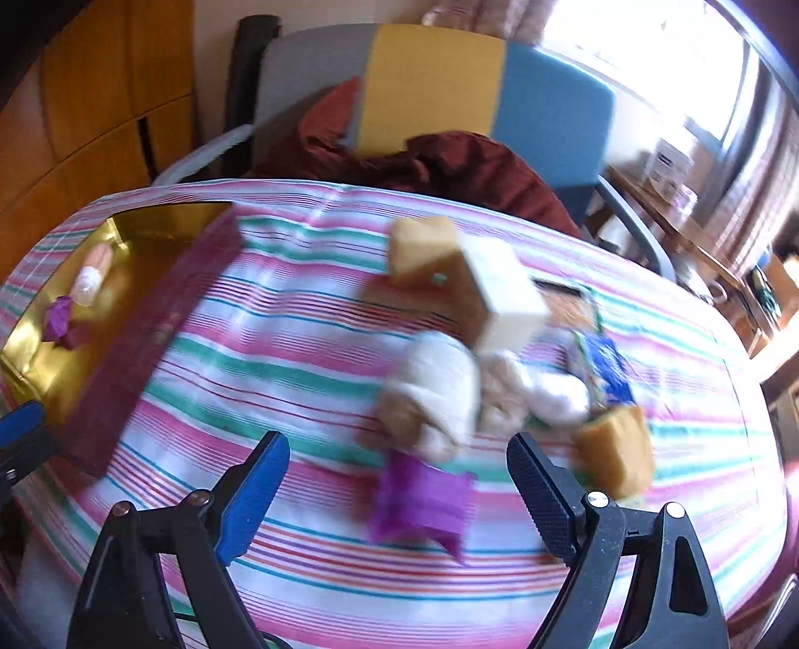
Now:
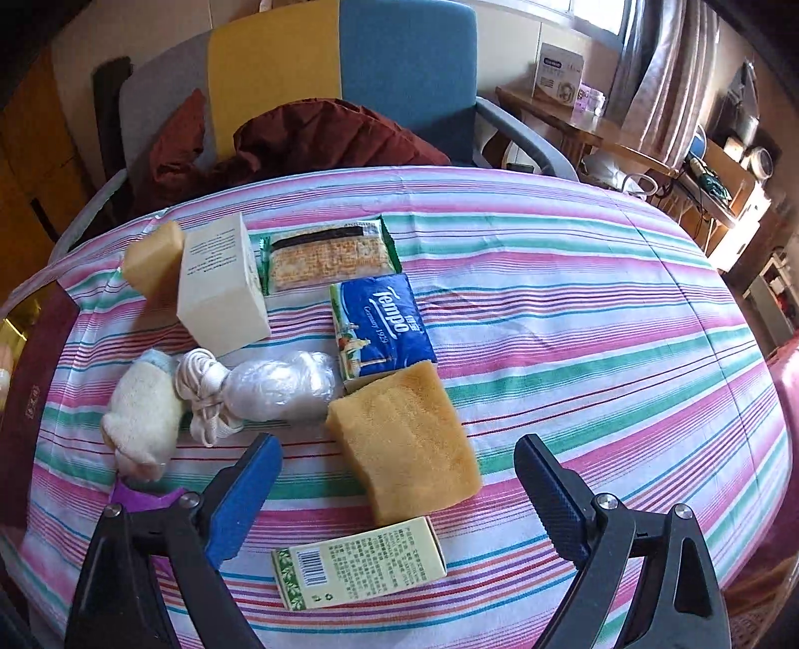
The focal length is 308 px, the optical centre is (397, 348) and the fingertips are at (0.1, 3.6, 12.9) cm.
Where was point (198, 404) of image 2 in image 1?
[500, 397]
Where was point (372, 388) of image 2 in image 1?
[622, 413]
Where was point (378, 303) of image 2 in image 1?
[605, 355]
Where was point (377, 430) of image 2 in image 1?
[628, 442]
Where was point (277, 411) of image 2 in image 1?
[567, 418]
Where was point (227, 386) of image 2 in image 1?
[539, 390]
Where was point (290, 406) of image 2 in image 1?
[576, 415]
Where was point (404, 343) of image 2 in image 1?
[622, 388]
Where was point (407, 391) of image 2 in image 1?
[633, 420]
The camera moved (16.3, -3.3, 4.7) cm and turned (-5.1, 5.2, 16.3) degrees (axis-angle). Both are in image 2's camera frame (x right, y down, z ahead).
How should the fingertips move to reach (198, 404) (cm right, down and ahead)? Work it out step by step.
Same point in image 1: (500, 397)
Lens distortion: too large to triangulate
Depth by eye ≈ 14.3 cm
Right of the camera ≈ -11.1 cm
Down from the camera ≈ 3.1 cm
Offset = (right, down, depth) − fingertips = (-11.1, 3.1, 14.3) − (0.1, 3.6, 12.9) = (-11.2, -0.5, 1.4) cm
Between the fingers? no
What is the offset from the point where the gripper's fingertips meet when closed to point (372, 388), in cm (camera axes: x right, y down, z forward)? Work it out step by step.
Same point in image 1: (622, 413)
Lens distortion: too large to triangulate
Depth by eye ≈ 14.6 cm
Right of the camera = (x − centre x) × depth / focal length = (372 − 397) × 14.6 / 308 = -1.2 cm
Down from the camera = (y − centre y) × depth / focal length = (388 − 348) × 14.6 / 308 = 1.9 cm
Offset = (right, down, depth) − fingertips = (-1.2, 1.9, 14.6) − (0.1, 3.6, 12.9) = (-1.3, -1.7, 1.7) cm
Between the fingers? no
